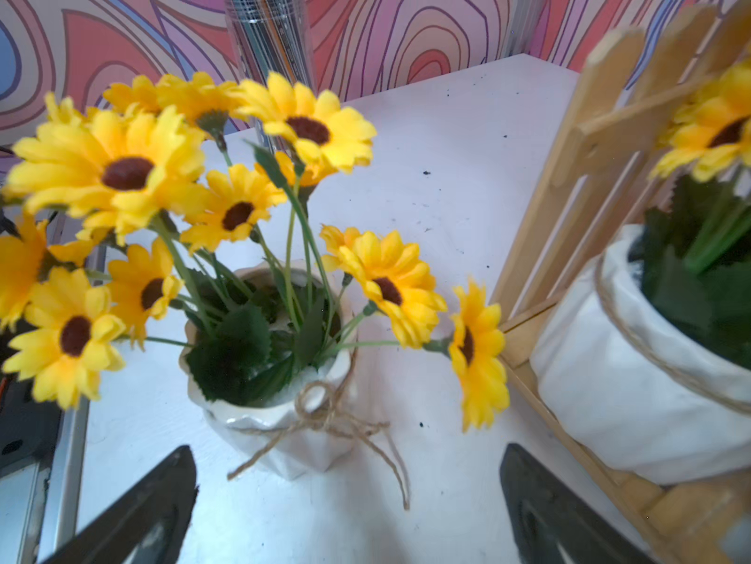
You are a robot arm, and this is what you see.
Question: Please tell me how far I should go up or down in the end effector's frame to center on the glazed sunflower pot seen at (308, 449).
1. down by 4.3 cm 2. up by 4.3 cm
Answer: 1

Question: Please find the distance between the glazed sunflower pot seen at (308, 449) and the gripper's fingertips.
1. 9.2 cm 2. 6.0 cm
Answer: 2

